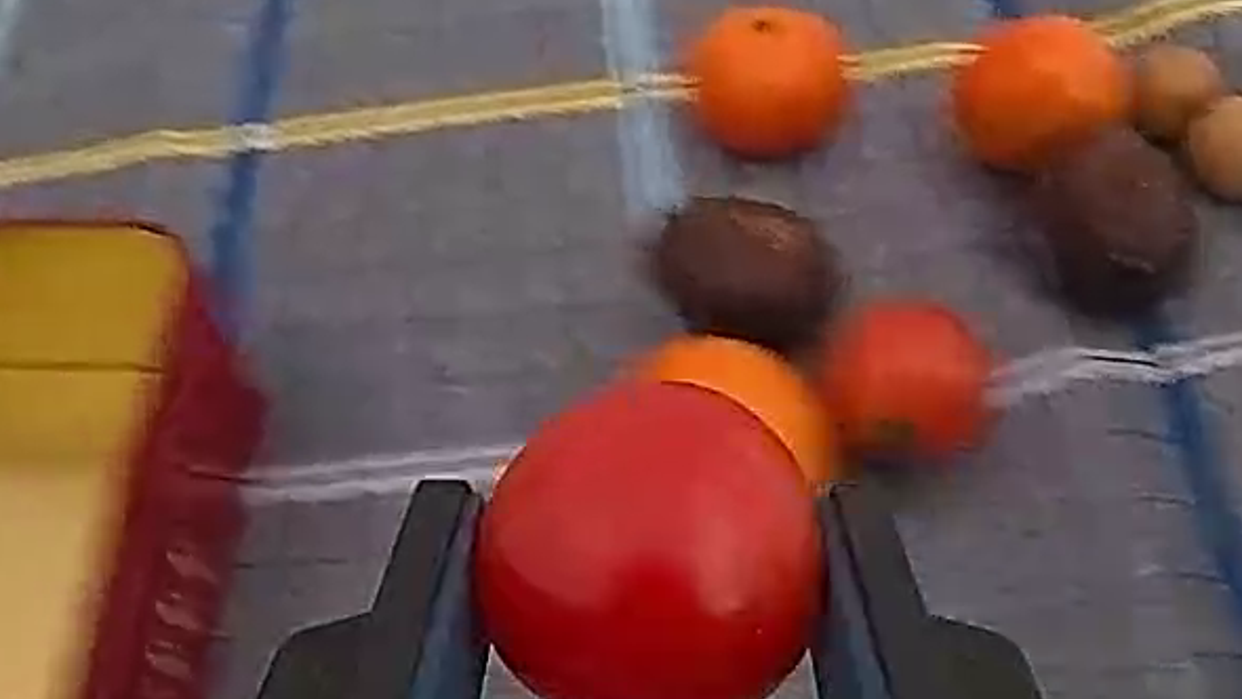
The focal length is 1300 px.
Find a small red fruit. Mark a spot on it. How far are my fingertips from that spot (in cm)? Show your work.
Where the fingertips would meet: at (650, 532), depth ≈ 13.1 cm
Small red fruit: at (899, 363), depth ≈ 23.8 cm
Forward = object depth - fingertip depth = 23.8 - 13.1 = 10.7 cm
Right of the fingertips ≈ 4.6 cm
Down from the fingertips ≈ -0.3 cm
Straight-line distance = sqrt(forward^2 + right^2 + down^2) = sqrt(10.7^2 + 4.6^2 + (-0.3)^2) = 11.7 cm
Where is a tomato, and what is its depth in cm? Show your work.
Location: (643, 544)
Edges: (474, 551), (822, 551)
Size in the image = 822 - 474 = 348 px
Real size ≈ 2.9 cm
Distance from the camera = focal length * real size / size in the image = 1300 * 2.9 / 348 = 10.8 cm
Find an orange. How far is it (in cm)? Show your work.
Location: (760, 68)
Edges: (689, 88), (850, 72)
Size in the image = sqrt((850 - 689)^2 + (88 - 72)^2) = 162 px
Real size ≈ 3.9 cm
Distance from the camera = focal length * real size / size in the image = 1300 * 3.9 / 162 = 31.3 cm
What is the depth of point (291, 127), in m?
0.341
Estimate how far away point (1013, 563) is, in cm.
23.3
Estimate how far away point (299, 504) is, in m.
0.255
